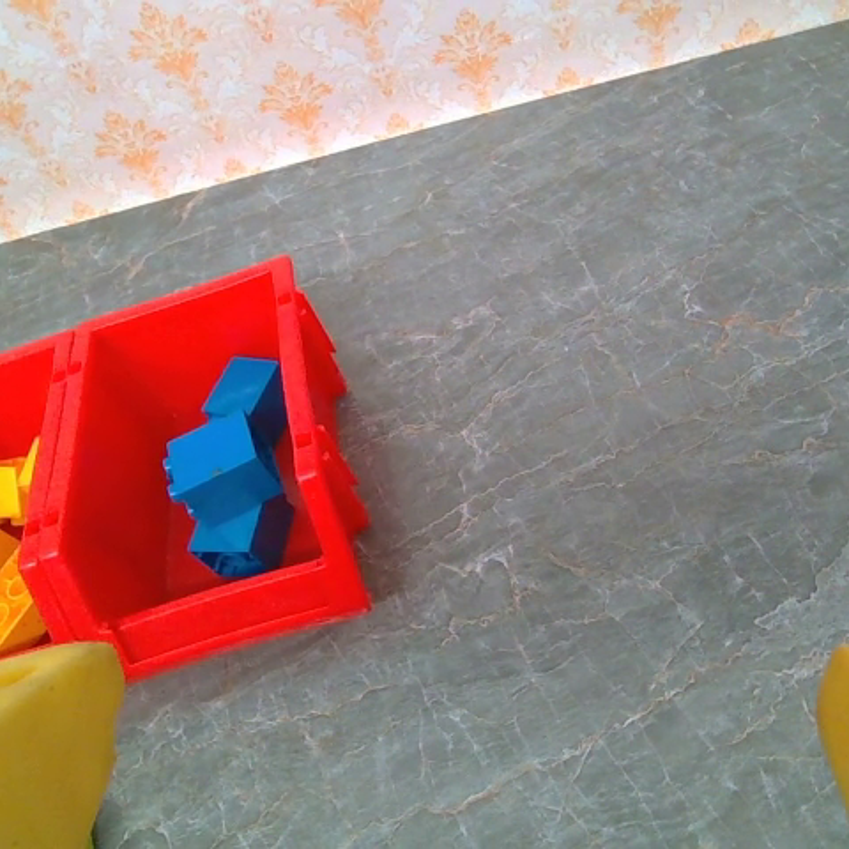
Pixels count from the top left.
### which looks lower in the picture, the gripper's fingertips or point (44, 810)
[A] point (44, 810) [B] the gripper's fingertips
A

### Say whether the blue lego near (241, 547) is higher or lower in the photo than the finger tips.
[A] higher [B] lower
A

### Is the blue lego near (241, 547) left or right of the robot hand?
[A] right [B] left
B

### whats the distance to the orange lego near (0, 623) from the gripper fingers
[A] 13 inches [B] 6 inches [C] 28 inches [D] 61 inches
A

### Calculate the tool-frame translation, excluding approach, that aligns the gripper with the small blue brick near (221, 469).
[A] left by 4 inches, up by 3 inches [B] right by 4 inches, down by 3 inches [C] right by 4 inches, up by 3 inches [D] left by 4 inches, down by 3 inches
D

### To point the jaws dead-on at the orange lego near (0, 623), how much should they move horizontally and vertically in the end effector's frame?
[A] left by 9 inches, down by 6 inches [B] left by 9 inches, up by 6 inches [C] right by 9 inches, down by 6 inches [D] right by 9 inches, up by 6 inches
A

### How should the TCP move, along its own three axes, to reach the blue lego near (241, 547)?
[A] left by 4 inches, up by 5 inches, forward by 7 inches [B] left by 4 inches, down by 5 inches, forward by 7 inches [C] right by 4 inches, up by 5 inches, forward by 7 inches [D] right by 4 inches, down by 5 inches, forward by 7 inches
B

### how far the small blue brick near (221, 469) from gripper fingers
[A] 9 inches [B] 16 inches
A

